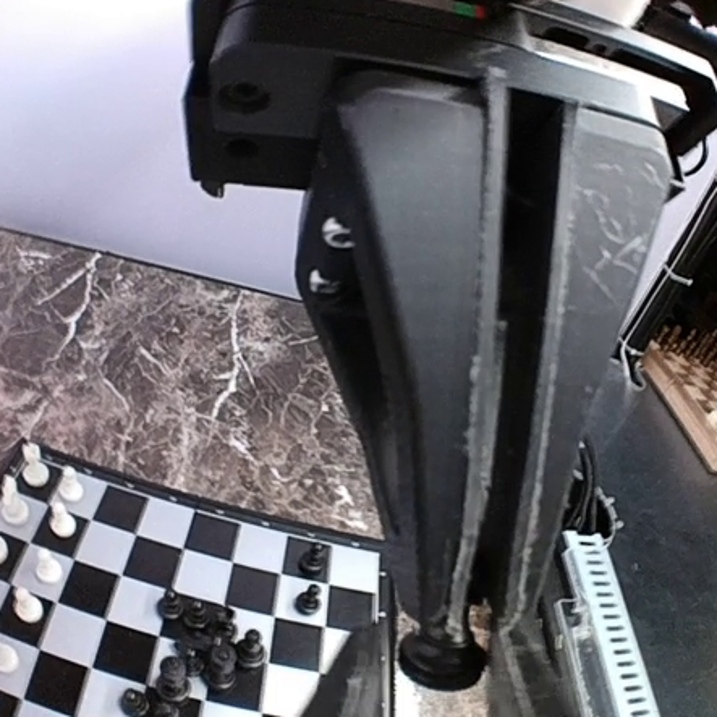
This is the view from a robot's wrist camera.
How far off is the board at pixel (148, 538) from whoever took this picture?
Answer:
0.305 m
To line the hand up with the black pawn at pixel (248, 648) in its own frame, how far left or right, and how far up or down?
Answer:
left by 0.098 m, then down by 0.167 m
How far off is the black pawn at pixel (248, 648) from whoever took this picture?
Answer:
0.262 m
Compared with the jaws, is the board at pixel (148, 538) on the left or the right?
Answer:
left
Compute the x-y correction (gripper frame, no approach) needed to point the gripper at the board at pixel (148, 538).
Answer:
left by 0.175 m, then down by 0.144 m
